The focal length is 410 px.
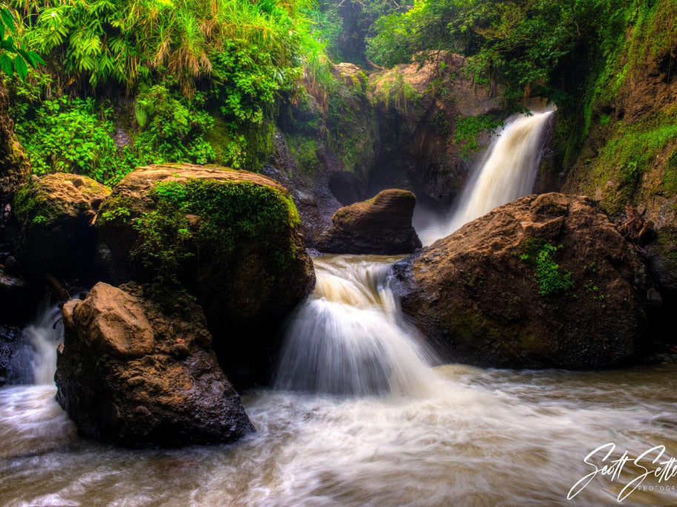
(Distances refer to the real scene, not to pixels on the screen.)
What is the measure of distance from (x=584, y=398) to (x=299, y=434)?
2.59 metres

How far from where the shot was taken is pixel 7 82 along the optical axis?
5.86 meters

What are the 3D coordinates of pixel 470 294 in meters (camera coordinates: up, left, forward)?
(-0.48, -1.56, 4.88)

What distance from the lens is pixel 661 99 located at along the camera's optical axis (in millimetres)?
6124

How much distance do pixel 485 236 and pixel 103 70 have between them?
640 cm

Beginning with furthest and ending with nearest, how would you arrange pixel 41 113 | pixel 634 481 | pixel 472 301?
pixel 41 113
pixel 472 301
pixel 634 481

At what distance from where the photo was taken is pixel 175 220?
361 cm

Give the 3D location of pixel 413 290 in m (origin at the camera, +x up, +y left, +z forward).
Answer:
(-0.49, -0.99, 5.42)

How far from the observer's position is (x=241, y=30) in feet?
25.6

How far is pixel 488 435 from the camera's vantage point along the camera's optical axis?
10.1 feet

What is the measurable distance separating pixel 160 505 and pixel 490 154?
1077cm

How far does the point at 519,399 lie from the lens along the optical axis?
379cm

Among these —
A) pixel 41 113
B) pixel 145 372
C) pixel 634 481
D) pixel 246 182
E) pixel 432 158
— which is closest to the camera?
pixel 634 481

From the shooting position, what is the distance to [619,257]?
4.80m

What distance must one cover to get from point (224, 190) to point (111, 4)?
5.05 metres

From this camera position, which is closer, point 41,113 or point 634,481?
point 634,481

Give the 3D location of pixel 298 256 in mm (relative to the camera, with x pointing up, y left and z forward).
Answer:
(-31, 415, 4315)

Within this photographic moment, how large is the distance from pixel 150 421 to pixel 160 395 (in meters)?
0.17

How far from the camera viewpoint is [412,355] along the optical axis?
15.4 feet

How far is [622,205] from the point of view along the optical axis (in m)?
6.15

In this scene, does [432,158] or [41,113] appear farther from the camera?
[432,158]

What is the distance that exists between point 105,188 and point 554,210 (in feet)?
17.6

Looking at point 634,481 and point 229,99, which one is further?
point 229,99
